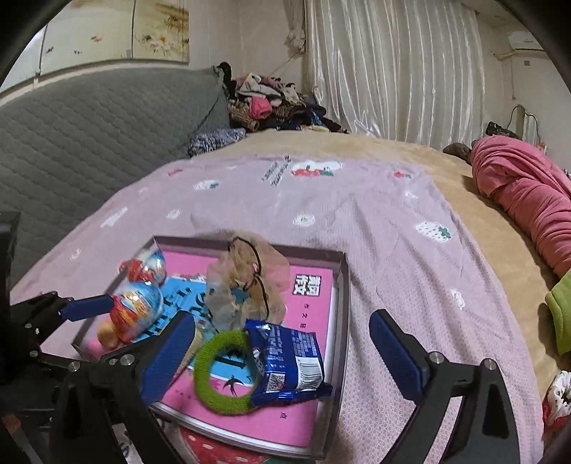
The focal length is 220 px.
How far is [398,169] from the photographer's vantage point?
0.59m

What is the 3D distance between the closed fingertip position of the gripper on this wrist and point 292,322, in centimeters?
10.2

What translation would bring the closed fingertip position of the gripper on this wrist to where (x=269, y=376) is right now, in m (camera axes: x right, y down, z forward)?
(-0.011, 0.055, 0.010)

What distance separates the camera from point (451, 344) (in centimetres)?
17.0

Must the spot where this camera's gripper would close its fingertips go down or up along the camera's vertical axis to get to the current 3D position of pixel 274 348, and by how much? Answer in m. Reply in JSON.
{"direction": "down", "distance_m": 0.040}

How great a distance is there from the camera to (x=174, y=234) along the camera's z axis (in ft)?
1.19

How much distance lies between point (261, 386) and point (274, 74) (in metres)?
2.66

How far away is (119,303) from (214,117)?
1.41 meters

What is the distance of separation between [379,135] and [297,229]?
7.016ft

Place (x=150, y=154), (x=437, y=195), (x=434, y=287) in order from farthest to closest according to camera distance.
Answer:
(x=150, y=154) > (x=437, y=195) > (x=434, y=287)

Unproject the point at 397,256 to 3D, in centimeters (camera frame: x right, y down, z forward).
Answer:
(16.3, 1.0, 28.4)

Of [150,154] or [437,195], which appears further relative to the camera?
[150,154]

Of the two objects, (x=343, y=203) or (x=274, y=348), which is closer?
(x=274, y=348)

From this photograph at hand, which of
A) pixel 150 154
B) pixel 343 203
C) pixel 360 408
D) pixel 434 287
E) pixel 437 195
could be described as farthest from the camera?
pixel 150 154

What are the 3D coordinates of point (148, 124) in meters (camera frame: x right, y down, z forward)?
(-0.613, -0.569, 0.739)

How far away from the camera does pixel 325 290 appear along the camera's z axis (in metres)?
0.25

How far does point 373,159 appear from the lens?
0.71m

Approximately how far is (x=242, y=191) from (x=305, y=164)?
249mm

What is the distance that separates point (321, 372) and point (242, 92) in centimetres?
190.3

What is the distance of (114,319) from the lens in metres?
0.18

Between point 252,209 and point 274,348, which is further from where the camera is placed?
point 252,209

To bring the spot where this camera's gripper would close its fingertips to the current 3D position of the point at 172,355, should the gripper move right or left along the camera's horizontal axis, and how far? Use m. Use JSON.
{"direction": "left", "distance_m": 0.051}

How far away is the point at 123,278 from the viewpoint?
260 millimetres

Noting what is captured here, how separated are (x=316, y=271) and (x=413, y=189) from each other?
0.38 metres

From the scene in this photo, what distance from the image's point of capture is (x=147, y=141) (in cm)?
75.1

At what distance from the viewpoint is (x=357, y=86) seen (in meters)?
1.66

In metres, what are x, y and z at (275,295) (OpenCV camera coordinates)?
(-0.008, 0.043, 0.203)
